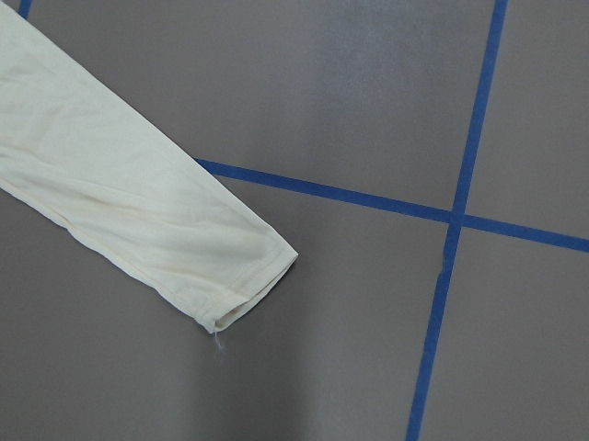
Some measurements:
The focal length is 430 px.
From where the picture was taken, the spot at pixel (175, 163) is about 0.355 m away.
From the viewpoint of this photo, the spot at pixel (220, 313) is 0.334 m away.
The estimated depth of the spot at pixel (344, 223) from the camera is 0.346 m.
